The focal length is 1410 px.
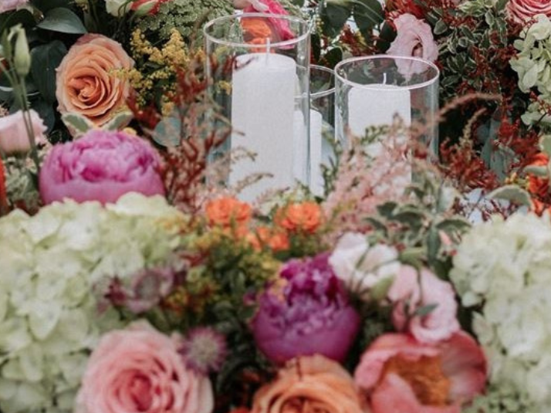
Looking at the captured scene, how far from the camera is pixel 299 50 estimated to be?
1.55 meters

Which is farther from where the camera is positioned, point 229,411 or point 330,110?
point 330,110

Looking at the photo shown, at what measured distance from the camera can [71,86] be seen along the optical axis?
1752 millimetres

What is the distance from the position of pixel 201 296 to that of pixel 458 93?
0.90 m

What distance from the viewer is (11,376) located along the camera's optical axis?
3.46ft

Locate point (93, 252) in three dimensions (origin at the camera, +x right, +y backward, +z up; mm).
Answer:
(-140, -1093, -35)

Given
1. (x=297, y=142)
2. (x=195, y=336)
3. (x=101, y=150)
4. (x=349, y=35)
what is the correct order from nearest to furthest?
1. (x=195, y=336)
2. (x=101, y=150)
3. (x=297, y=142)
4. (x=349, y=35)

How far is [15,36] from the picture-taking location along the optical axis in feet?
4.12

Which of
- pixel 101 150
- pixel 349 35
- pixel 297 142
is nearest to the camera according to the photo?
pixel 101 150

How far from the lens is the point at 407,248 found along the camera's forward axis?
114 centimetres

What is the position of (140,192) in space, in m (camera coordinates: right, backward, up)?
(-0.11, -1.20, 0.01)

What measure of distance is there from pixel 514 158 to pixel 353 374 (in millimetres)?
714

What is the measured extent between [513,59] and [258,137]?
1.45 feet

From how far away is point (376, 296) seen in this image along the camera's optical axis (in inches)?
41.7

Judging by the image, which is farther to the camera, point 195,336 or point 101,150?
point 101,150

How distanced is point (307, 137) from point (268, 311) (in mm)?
622

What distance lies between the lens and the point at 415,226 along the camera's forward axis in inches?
45.1

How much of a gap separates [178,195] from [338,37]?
893 mm

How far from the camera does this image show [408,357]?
105 centimetres

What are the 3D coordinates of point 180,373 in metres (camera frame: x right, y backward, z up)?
(-0.07, -1.02, -0.12)

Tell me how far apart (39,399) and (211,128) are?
0.98 feet

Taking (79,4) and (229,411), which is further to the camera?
(79,4)

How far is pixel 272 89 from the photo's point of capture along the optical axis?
1.52m
